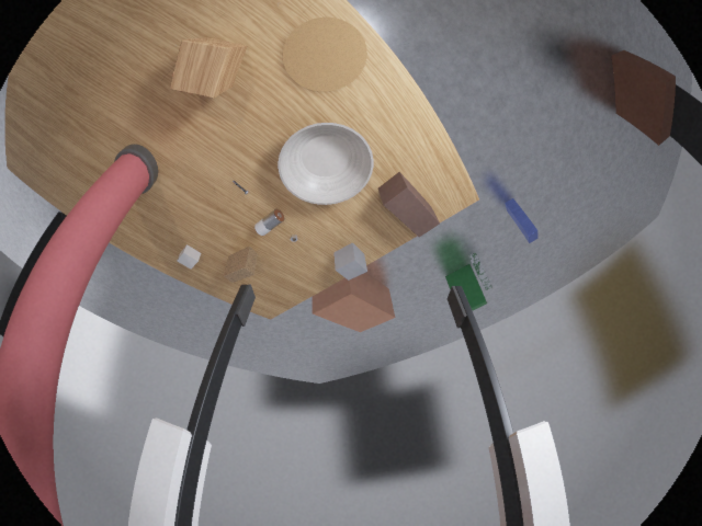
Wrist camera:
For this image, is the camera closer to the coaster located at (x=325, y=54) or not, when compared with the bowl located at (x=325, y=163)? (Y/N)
Y
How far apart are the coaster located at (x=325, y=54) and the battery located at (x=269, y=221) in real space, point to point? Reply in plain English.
Going straight from the coaster located at (x=325, y=54) to the battery located at (x=269, y=221) covers 0.272 m.
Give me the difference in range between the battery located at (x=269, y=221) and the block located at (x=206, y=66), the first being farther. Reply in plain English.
The depth offset of the battery located at (x=269, y=221) relative to the block located at (x=206, y=66) is 0.234 m.
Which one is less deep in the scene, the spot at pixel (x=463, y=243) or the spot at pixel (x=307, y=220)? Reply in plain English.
Comparing the spot at pixel (x=463, y=243) and the spot at pixel (x=307, y=220), the smaller distance from the camera belongs to the spot at pixel (x=307, y=220).
